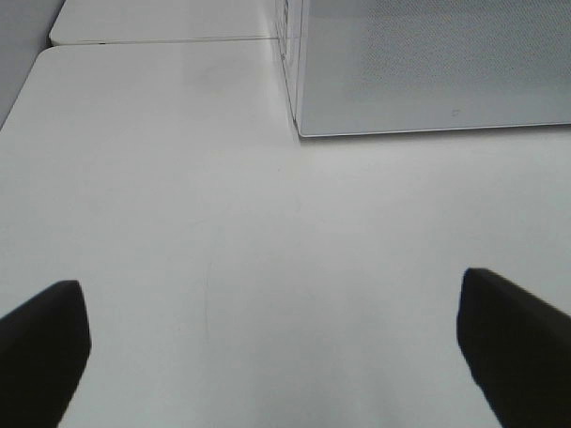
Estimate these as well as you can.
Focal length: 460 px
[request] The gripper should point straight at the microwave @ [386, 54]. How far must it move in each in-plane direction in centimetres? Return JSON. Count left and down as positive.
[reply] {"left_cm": -12.5, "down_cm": -2.6}
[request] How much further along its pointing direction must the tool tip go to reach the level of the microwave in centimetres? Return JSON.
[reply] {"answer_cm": 38.2}
